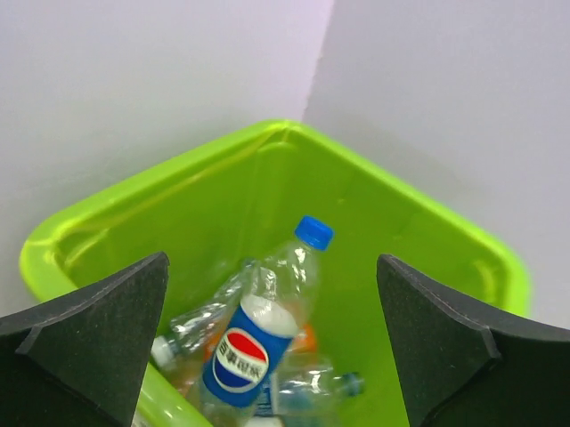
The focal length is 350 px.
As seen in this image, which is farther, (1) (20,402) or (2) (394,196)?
(2) (394,196)

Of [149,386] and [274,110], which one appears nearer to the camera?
[149,386]

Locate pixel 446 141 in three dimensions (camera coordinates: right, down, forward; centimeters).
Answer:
(18.6, -8.9, 40.7)

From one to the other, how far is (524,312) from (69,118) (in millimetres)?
369

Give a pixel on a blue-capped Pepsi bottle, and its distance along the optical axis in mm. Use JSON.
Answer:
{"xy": [263, 330], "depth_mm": 260}

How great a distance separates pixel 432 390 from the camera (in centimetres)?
9.4

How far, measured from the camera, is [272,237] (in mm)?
482

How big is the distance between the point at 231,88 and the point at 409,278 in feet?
0.984

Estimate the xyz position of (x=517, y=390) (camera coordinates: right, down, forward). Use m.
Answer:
(0.040, 0.030, 0.061)

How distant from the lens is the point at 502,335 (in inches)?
2.54

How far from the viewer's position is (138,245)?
0.292 m

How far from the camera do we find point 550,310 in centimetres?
41.5

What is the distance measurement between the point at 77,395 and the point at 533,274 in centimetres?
47.4

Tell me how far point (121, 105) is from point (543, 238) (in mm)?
446

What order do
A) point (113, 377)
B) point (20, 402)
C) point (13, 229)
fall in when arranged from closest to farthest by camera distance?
point (20, 402), point (113, 377), point (13, 229)

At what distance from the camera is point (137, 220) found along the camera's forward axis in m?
0.274

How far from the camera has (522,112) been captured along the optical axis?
13.79 inches

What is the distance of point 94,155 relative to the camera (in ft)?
0.909
